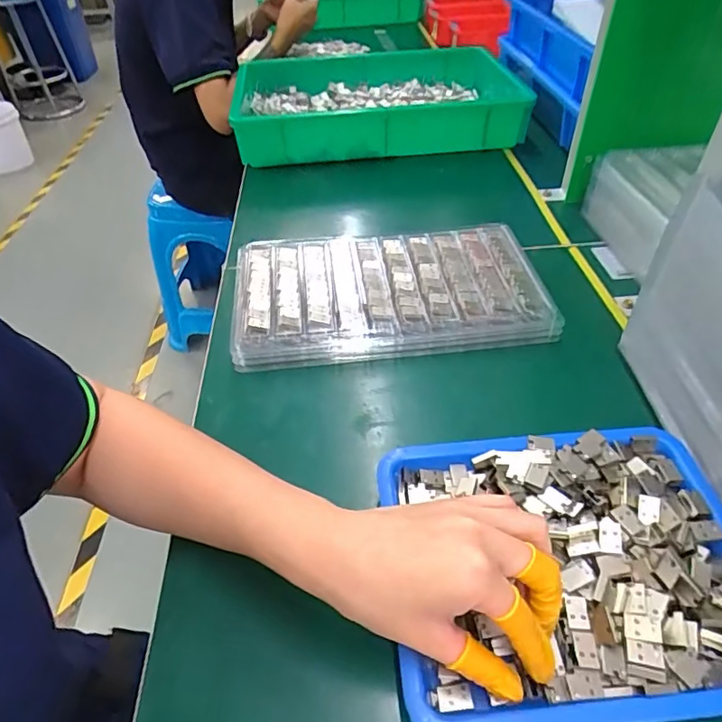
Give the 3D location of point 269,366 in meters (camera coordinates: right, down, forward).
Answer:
(-0.083, 0.005, 0.473)

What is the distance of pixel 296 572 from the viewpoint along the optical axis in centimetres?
27.1

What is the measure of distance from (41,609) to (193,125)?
1.038 m

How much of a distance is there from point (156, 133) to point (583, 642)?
1200 millimetres

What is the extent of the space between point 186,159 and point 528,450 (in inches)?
40.92

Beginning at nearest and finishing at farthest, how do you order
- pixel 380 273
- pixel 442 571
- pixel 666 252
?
pixel 442 571
pixel 666 252
pixel 380 273

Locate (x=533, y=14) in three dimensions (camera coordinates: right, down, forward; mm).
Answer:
(273, -546, 826)

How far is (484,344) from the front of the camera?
0.475 meters

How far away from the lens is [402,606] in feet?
0.817

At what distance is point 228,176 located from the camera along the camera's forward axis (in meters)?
1.099

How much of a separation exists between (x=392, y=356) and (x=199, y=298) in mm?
1556

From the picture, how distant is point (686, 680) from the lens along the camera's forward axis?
0.874 feet

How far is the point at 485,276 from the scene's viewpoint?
20.47 inches

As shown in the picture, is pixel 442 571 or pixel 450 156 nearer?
pixel 442 571

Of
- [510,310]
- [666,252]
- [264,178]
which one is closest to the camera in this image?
[666,252]

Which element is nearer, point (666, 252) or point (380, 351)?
point (666, 252)

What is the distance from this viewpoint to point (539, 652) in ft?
0.852

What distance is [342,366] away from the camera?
478mm

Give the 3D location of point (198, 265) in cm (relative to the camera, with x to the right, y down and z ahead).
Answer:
(-57.2, -33.5, 183.8)

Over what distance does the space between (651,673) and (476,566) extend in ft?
0.397

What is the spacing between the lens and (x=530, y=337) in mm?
476

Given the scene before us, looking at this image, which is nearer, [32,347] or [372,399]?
[32,347]

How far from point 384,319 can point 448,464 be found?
16.2 cm
